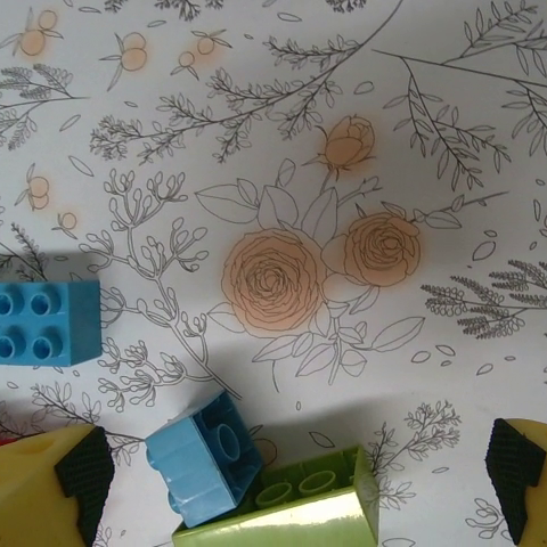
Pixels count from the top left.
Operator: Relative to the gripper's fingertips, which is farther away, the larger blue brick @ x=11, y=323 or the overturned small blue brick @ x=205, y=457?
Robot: The larger blue brick
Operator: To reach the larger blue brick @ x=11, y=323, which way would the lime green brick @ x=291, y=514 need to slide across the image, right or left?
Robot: Left
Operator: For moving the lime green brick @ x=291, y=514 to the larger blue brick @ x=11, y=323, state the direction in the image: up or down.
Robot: Up
